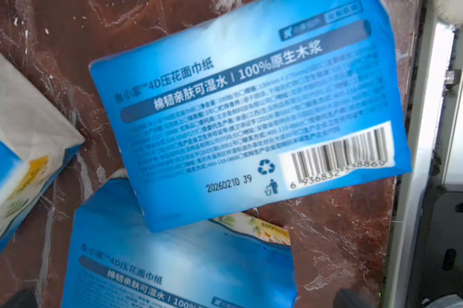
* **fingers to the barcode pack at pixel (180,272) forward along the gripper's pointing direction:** 2 inches
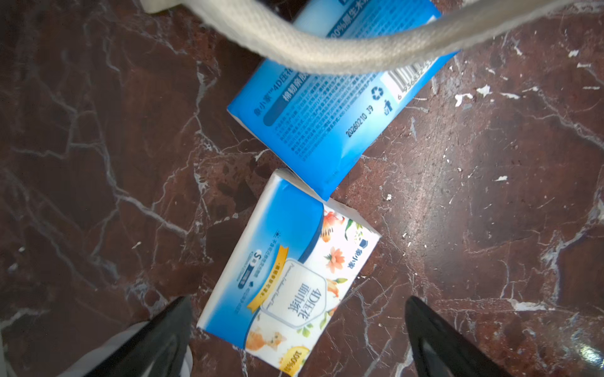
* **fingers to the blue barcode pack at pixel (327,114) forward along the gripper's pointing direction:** 3 inches
